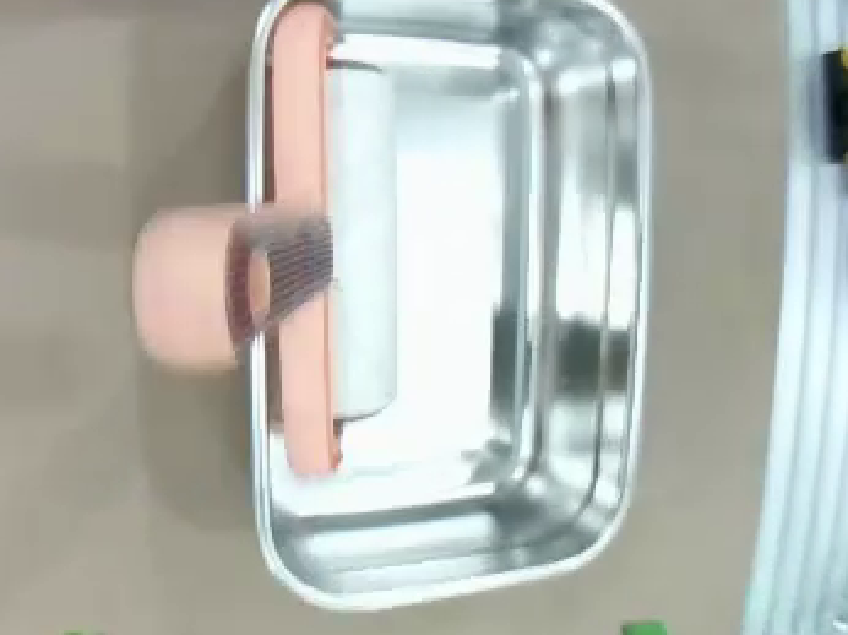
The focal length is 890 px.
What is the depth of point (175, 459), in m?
0.296
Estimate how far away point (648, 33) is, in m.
0.318
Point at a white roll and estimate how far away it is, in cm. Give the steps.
Pixel: (361, 89)
Edges: (362, 67), (362, 418)
Apparent span = 418 − 67 = 351 px
Actual span ≈ 10.2 cm
Distance = focal length × actual span / apparent span = 890 × 10.2 / 351 = 25.9 cm
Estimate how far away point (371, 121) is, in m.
0.244
